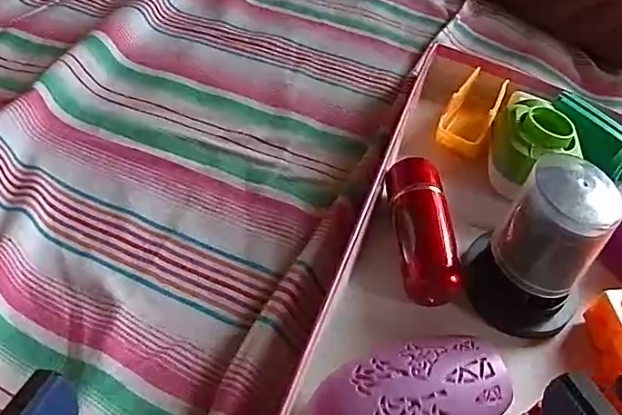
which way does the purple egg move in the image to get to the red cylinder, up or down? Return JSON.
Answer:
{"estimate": "up"}
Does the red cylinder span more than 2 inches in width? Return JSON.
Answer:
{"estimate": false}
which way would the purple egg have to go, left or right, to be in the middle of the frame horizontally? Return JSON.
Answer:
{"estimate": "left"}
